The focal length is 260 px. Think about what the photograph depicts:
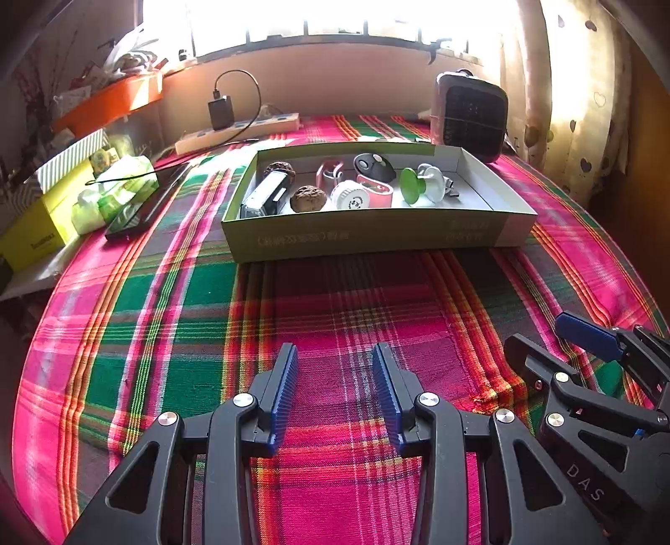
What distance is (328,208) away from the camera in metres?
0.221

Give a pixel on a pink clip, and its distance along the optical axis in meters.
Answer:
(375,193), 0.199 meters

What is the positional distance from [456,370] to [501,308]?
0.060 m

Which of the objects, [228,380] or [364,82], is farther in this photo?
[364,82]

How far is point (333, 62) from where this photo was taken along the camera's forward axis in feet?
1.422

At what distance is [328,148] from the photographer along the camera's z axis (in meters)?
0.249

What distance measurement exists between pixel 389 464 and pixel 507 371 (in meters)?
0.082

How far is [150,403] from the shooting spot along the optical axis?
10.5cm

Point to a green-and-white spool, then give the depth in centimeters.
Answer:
[421,182], 19.9 centimeters

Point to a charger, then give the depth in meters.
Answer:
(220,112), 0.380 meters

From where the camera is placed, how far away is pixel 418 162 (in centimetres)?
26.6

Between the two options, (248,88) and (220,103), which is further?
(248,88)

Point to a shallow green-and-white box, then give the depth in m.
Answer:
[369, 235], 0.163 m

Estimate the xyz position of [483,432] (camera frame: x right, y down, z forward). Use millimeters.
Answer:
(47, 47, 62)

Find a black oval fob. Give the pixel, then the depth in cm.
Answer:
[373,166], 23.4 cm

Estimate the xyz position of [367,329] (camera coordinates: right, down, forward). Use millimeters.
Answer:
(18, 24, 138)

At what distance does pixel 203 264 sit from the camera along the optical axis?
0.580ft

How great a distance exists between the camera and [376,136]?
37.9cm

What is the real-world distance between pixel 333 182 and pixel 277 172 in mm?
53

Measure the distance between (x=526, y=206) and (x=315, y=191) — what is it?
181 mm

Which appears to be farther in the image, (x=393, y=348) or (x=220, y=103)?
(x=220, y=103)

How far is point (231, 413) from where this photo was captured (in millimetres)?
69

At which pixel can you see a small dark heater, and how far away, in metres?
(473, 118), 0.263 metres
